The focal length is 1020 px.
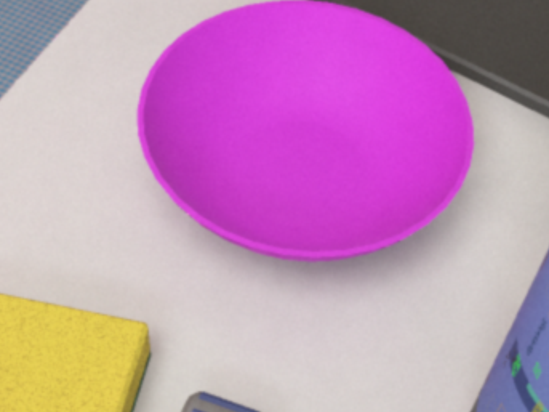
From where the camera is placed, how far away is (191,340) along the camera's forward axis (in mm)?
475

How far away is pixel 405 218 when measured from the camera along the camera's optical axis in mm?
497

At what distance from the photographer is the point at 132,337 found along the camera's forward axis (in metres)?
0.443

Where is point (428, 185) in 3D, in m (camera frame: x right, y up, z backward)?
(0.077, 0.010, -0.508)

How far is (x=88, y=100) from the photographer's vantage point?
1.836ft

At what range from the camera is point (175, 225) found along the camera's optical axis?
51.4 cm

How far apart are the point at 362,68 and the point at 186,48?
95 mm

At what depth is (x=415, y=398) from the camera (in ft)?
1.518

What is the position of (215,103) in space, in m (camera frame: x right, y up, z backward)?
(-0.031, 0.053, -0.543)

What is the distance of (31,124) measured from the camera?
54.7cm

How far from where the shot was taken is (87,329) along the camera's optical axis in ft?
1.456
